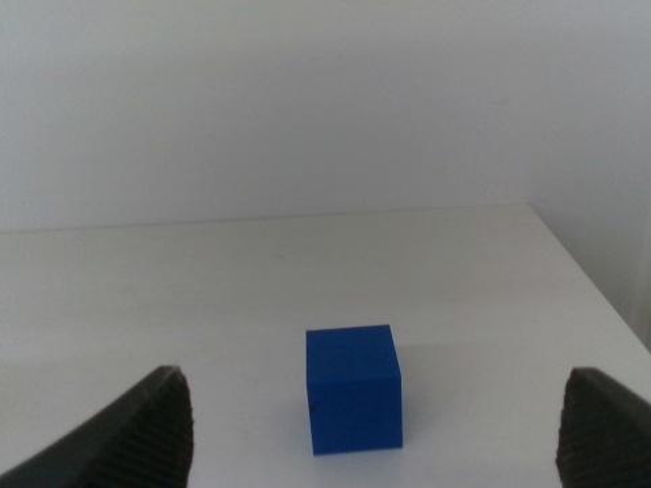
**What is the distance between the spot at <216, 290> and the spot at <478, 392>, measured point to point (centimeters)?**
They're about 24.3 cm apart.

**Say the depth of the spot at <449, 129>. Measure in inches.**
The spot at <449, 129> sits about 24.5 in away.

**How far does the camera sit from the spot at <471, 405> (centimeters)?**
It's about 36.2 cm away.

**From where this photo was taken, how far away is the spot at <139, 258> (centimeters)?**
About 59.5 cm.

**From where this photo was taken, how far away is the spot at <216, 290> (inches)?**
20.5 in from the camera.

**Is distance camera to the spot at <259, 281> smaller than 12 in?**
No.

